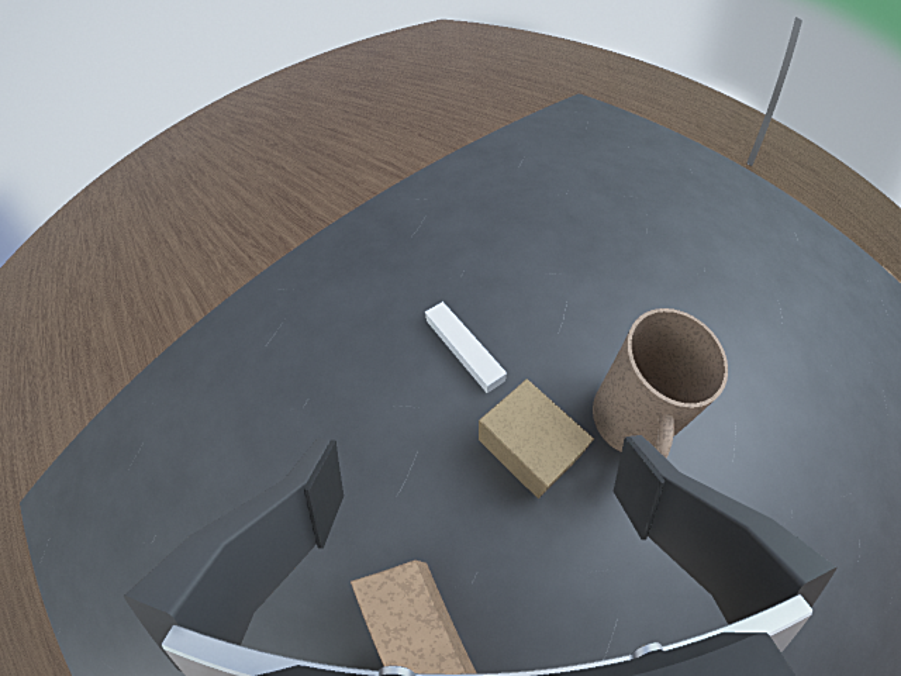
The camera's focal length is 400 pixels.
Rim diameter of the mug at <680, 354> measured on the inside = 0.070 meters
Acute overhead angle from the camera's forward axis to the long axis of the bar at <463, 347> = 30°
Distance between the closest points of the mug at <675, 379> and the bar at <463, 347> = 0.076 meters
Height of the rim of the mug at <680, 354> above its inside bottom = 0.088 meters
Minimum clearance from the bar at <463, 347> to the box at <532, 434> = 0.023 meters
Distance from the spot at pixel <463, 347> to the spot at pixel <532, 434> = 0.104 meters
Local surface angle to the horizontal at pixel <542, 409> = 0°
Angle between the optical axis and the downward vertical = 35°
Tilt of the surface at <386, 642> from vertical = 90°
